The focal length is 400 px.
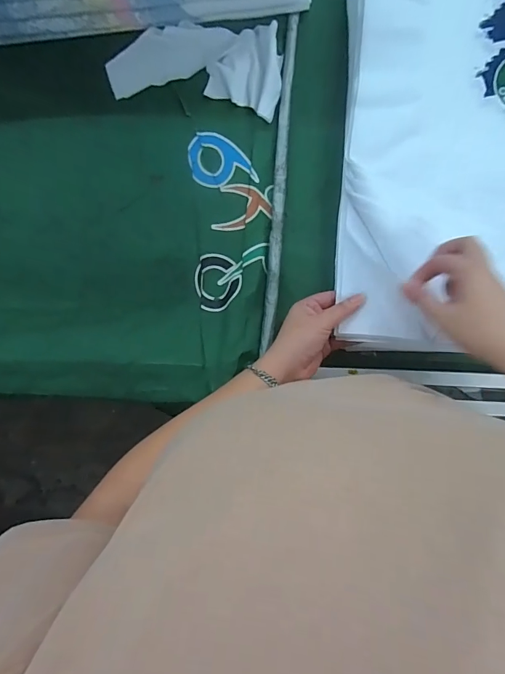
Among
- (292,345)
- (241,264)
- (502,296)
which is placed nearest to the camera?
(502,296)

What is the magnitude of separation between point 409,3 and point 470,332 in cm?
39.4

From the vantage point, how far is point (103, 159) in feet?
1.789

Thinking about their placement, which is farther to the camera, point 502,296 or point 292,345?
point 292,345

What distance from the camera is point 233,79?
0.515m

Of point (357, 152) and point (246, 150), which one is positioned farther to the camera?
point (246, 150)

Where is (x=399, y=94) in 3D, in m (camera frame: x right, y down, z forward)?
(0.172, -0.282, 0.468)

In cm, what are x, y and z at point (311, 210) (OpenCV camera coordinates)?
(7.8, -16.7, 53.0)

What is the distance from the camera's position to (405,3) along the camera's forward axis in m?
0.465

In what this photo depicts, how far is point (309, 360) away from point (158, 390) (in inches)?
7.84

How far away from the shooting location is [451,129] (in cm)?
46.9

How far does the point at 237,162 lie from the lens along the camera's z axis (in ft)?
1.725

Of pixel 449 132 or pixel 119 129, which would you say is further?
pixel 119 129

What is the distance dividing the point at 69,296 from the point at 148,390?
0.561 feet

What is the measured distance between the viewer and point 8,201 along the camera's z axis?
1.822ft

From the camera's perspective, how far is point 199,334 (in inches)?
20.14

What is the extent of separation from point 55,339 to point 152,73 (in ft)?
1.223

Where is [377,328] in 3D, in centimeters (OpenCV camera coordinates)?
(14.4, -1.0, 46.1)

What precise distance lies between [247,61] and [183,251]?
25.2 cm

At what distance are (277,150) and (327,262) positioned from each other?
0.156 metres

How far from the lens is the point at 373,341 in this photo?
1.535 feet

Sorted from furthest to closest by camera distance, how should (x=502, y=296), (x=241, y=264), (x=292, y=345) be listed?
(x=241, y=264) → (x=292, y=345) → (x=502, y=296)

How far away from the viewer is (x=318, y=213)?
52.7 cm
